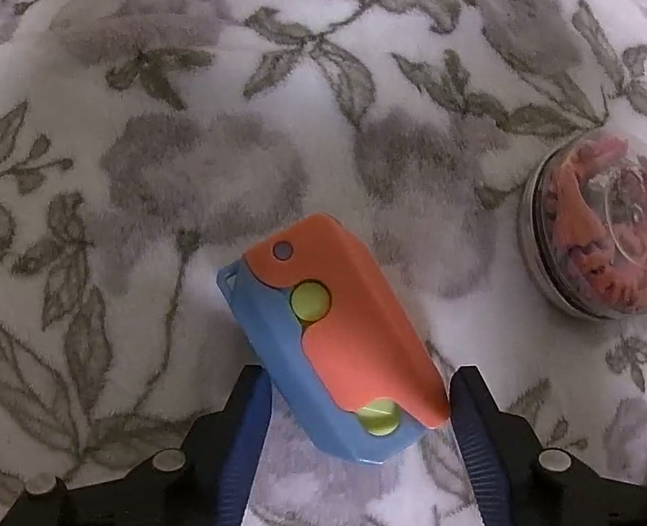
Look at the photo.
Range to the point at column 147, row 114?
1. 5.9 centimeters 2. 3.9 centimeters 3. 9.0 centimeters 4. 13.7 centimeters
-> 4
What's the depth of the point at column 189, row 348 in this frame?
1. 26.0 centimeters 2. 18.3 centimeters 3. 12.9 centimeters
-> 3
What's the straight distance from the point at column 295, row 92 over to the point at column 189, row 348?
1. 4.5 centimeters 2. 2.3 centimeters 3. 9.0 centimeters
-> 3
If I'm looking through this camera, how far away is the point at column 295, row 92?
1. 23.4 centimeters 2. 14.2 centimeters 3. 8.6 centimeters
-> 2
